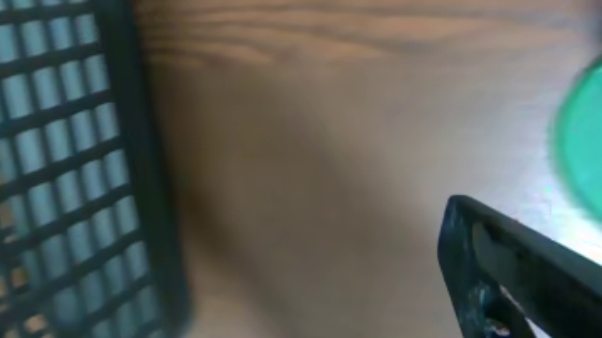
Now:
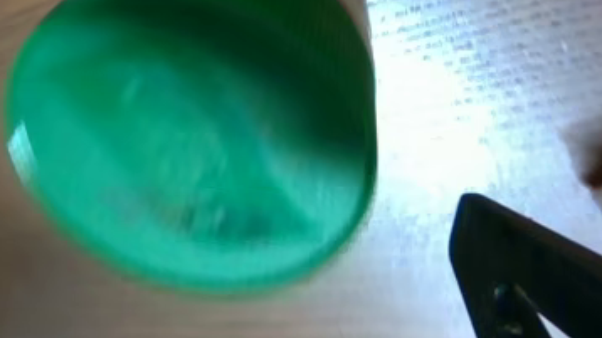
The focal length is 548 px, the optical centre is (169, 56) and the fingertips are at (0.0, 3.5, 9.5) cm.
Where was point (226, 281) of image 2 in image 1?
out of view
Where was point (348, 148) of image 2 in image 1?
out of view
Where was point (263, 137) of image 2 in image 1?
out of view
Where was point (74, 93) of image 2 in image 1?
out of view
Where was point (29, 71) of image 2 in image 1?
[597, 77]
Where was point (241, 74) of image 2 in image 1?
out of view
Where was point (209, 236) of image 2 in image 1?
out of view
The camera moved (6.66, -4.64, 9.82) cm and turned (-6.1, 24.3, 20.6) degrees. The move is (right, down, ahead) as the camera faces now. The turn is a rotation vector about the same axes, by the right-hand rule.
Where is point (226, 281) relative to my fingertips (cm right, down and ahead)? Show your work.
Match in image 1: out of view, so can't triangulate
Depth ≈ 10.5 cm
Right of the camera = (x - centre x) × depth / focal length = (226 - 169) × 10.5 / 548 = 1.1 cm
Down from the camera = (y - centre y) × depth / focal length = (281 - 56) × 10.5 / 548 = 4.3 cm
From the fingertips = (right, down, depth) - fingertips = (1.1, 4.3, 10.5) - (0.0, 3.5, 9.5) = (1.1, 0.8, 1.0) cm
If I closed now, would that point be between the fingertips? maybe
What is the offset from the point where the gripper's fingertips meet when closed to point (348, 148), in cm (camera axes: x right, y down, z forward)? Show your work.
Match in image 1: out of view, so can't triangulate
Depth ≈ 8.4 cm
Right of the camera = (x - centre x) × depth / focal length = (348 - 169) × 8.4 / 548 = 2.7 cm
Down from the camera = (y - centre y) × depth / focal length = (148 - 56) × 8.4 / 548 = 1.4 cm
From the fingertips = (right, down, depth) - fingertips = (2.7, 1.4, 8.4) - (0.0, 3.5, 9.5) = (2.7, -2.1, -1.1) cm
If I closed now, would that point be between the fingertips? no
